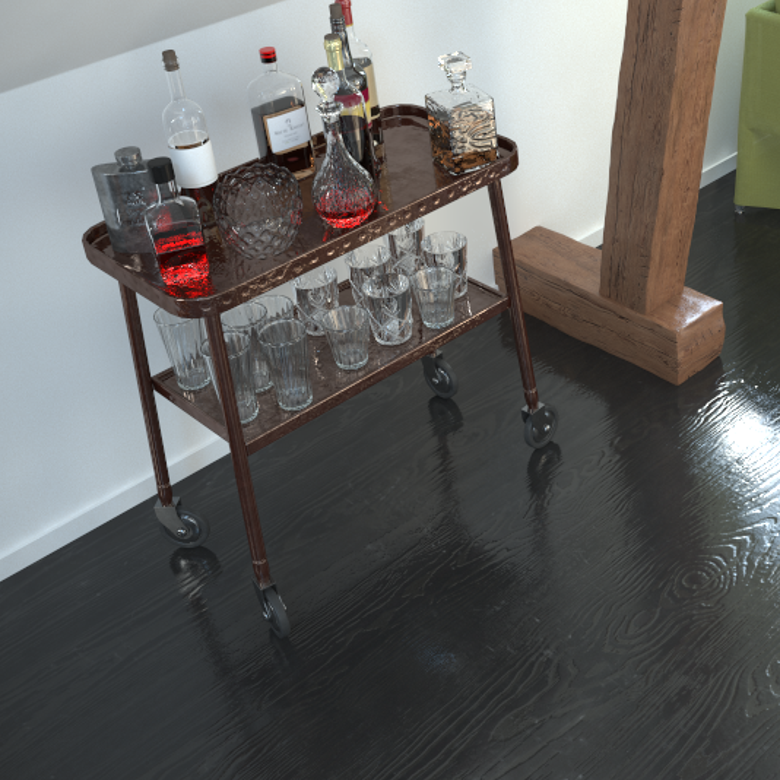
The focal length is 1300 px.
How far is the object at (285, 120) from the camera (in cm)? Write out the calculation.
Endpoints: (267, 46), (296, 178)
Actual size: about 25.3 cm
Size in pixels = sqrt((296 - 267)^2 + (178 - 46)^2) = 135 px
Distance from the camera = focal length * actual size / size in pixels = 1300 * 25.3 / 135 = 243.6 cm
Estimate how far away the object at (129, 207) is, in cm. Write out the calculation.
Endpoints: (119, 150), (147, 253)
Actual size: about 18.5 cm
Size in pixels = sqrt((147 - 119)^2 + (253 - 150)^2) = 107 px
Distance from the camera = focal length * actual size / size in pixels = 1300 * 18.5 / 107 = 224.8 cm
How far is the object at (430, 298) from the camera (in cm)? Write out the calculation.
Endpoints: (433, 266), (433, 330)
Actual size: about 12.8 cm
Size in pixels = 330 - 266 = 64 px
Distance from the camera = focal length * actual size / size in pixels = 1300 * 12.8 / 64 = 260.0 cm
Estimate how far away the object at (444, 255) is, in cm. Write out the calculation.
Endpoints: (456, 231), (456, 297)
Actual size: about 13.5 cm
Size in pixels = 297 - 231 = 66 px
Distance from the camera = focal length * actual size / size in pixels = 1300 * 13.5 / 66 = 265.9 cm
